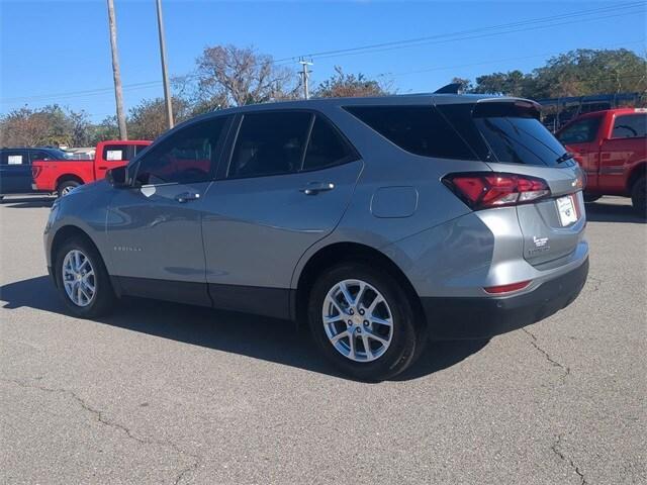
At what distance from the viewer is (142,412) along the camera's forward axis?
394 centimetres

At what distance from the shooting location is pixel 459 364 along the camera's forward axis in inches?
177

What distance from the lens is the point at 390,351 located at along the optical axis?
13.5 feet

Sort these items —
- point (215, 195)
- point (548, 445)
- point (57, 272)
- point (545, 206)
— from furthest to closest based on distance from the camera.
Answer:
point (57, 272)
point (215, 195)
point (545, 206)
point (548, 445)

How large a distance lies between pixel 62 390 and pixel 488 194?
122 inches

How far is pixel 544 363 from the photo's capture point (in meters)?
4.46

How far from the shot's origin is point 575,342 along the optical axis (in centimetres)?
487

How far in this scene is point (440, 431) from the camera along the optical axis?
354 centimetres

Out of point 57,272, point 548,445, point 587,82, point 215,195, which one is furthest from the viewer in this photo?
point 587,82

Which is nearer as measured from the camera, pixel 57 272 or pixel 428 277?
pixel 428 277

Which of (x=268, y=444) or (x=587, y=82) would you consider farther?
(x=587, y=82)

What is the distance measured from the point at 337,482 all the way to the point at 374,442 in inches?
17.0

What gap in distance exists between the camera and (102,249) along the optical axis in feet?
18.7

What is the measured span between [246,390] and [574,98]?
88.0ft

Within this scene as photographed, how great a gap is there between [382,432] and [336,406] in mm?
444

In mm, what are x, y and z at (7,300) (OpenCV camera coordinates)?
(-3449, 635, 6973)

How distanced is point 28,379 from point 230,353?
4.76ft

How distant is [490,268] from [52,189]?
17311 mm

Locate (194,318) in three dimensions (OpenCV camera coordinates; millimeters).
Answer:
(-1195, 708, 5922)

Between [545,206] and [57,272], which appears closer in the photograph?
[545,206]

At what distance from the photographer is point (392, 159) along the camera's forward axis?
409cm

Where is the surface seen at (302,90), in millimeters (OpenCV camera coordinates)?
(-1587, -11651, 48906)

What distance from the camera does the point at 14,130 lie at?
158 feet
